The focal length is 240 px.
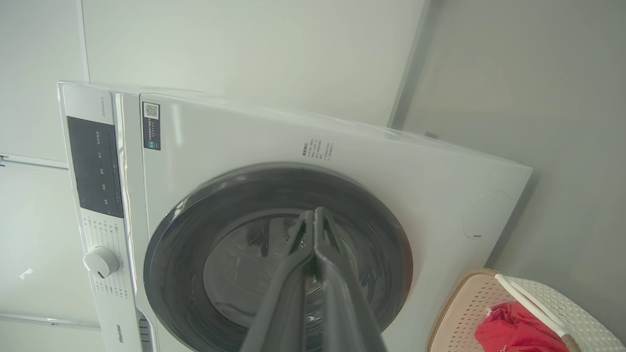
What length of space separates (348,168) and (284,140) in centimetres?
10.5

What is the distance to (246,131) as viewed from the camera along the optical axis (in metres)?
0.324

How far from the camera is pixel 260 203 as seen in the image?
34.0cm

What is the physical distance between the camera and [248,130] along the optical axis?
324 mm

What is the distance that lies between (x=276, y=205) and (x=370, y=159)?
15.7 centimetres

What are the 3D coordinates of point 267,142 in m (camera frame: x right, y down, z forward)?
(-0.064, -0.073, 0.334)

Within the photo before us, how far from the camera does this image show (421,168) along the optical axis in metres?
0.377

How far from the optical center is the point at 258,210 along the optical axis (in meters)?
0.347

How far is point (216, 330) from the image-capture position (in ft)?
1.432

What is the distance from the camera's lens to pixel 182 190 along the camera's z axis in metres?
0.338

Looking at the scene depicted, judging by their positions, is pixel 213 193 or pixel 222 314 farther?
pixel 222 314

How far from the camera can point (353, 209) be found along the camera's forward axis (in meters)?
0.352

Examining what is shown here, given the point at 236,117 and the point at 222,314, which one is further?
the point at 222,314

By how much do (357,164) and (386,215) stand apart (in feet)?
0.288

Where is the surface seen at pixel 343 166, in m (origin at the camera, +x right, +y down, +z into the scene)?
(0.044, -0.042, 0.362)

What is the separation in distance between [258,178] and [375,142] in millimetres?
176
